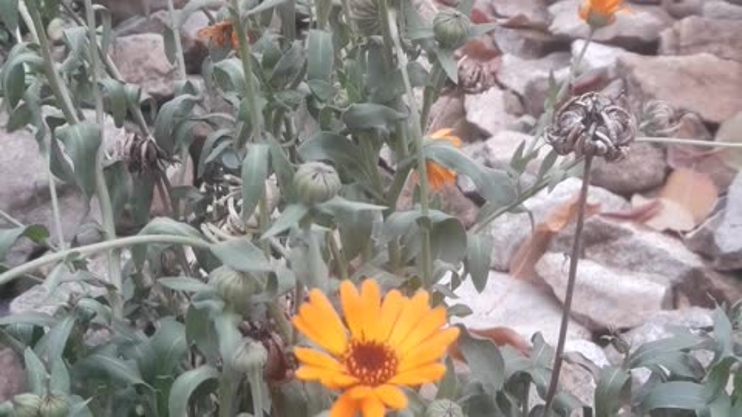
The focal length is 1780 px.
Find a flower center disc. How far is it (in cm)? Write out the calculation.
Position in the image: (370, 362)
Opposite edges: (345, 354), (396, 371)
Span in pixels = sqrt((396 - 345)**2 + (371 - 354)**2) = 54 px
Actual span ~ 1.7 cm
Distance from the camera = focal length * actual span / span in pixels = 1780 * 1.7 / 54 = 56.0 cm
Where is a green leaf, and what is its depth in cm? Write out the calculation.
Position in the image: (82, 153)
Opposite edges: (78, 124), (90, 196)
Span in pixels = sqrt((90 - 78)**2 + (196 - 124)**2) = 73 px
Actual span ~ 2.8 cm
Distance from the camera = focal length * actual span / span in pixels = 1780 * 2.8 / 73 = 68.3 cm
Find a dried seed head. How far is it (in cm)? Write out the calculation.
Position in the image: (592, 127)
Opposite edges: (547, 128), (636, 127)
Span in pixels = sqrt((636 - 547)**2 + (128 - 127)**2) = 89 px
Actual span ~ 3.2 cm
Distance from the camera = focal length * actual span / span in pixels = 1780 * 3.2 / 89 = 64.0 cm
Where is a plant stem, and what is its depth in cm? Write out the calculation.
Position in the image: (571, 286)
Opposite edges: (549, 413), (589, 156)
Span in pixels = sqrt((589 - 549)**2 + (413 - 156)**2) = 260 px
Actual span ~ 9.8 cm
Distance from the camera = focal length * actual span / span in pixels = 1780 * 9.8 / 260 = 67.1 cm
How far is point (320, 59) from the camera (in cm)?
67.1
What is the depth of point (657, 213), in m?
1.010
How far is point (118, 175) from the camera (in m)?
0.720
